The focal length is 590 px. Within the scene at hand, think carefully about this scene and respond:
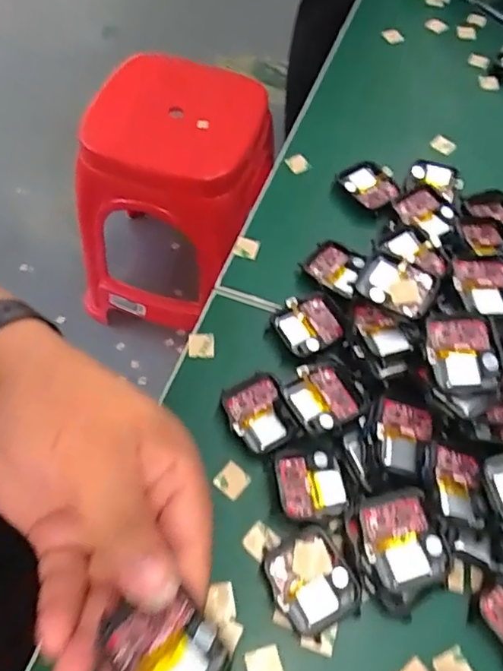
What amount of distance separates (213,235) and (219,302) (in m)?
0.516

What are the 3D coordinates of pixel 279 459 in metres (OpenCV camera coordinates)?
(0.015, 0.066, 0.313)

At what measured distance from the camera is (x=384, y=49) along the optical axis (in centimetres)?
56.7

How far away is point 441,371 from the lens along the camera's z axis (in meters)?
0.298

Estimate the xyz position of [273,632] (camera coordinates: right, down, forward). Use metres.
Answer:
(0.011, 0.142, 0.282)

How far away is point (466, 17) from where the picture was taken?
55.2 cm

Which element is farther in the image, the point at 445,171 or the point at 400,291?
the point at 445,171

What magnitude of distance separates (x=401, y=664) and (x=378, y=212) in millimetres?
277

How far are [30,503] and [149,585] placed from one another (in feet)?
0.240

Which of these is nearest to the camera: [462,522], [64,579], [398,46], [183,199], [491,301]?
[64,579]

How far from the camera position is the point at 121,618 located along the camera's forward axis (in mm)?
220

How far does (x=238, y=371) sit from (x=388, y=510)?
4.63 inches

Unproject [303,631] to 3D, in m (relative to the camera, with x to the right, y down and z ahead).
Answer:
(0.024, 0.137, 0.275)

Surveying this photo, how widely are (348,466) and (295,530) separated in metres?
0.044

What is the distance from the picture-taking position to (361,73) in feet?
1.949

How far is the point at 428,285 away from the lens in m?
0.333

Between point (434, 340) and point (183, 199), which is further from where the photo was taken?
point (183, 199)

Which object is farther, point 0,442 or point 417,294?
point 417,294

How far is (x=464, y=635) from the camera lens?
28.2 centimetres

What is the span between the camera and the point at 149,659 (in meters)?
0.213

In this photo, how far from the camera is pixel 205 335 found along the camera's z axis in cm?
36.1

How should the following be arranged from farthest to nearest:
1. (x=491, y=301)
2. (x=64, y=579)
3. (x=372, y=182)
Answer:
1. (x=372, y=182)
2. (x=491, y=301)
3. (x=64, y=579)
